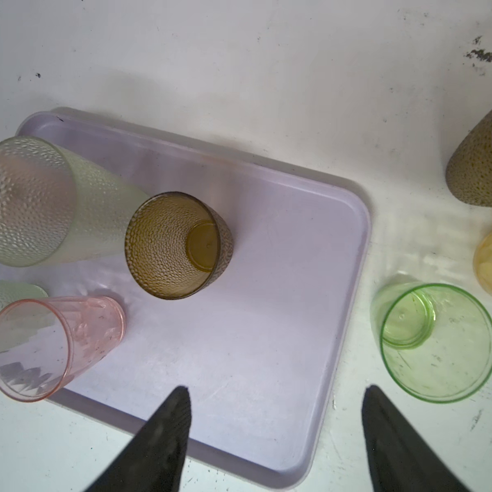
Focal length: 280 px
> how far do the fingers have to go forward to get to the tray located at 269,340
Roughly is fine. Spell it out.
Five inches.
